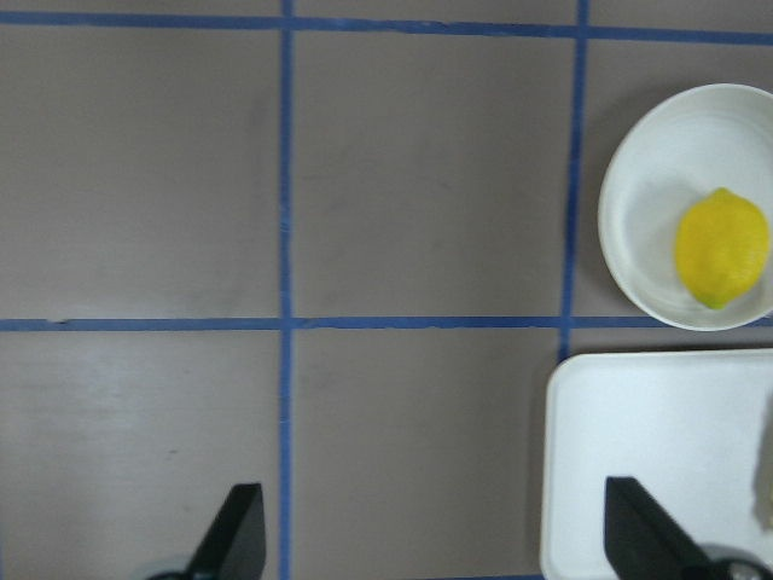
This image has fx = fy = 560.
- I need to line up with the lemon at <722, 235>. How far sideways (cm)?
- 24.0 cm to the right
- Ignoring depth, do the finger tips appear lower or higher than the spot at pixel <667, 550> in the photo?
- higher
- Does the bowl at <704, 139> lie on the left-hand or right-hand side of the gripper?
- right
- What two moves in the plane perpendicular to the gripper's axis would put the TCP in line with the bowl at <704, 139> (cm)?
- 25.0 cm to the right and 14.8 cm up
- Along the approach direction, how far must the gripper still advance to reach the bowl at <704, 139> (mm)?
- about 325 mm
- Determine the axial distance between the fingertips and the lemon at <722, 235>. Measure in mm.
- about 275 mm
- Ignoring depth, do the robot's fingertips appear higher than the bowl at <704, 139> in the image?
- no
